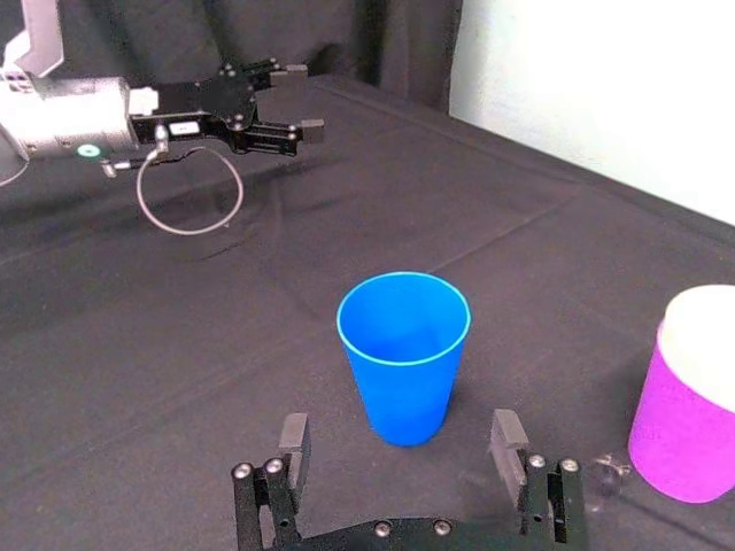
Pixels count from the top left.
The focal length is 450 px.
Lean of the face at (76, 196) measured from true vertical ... 90°
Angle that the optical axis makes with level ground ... 39°
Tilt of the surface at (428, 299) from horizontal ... 84°
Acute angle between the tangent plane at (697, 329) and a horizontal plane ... 8°
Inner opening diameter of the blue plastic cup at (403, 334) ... 60 mm
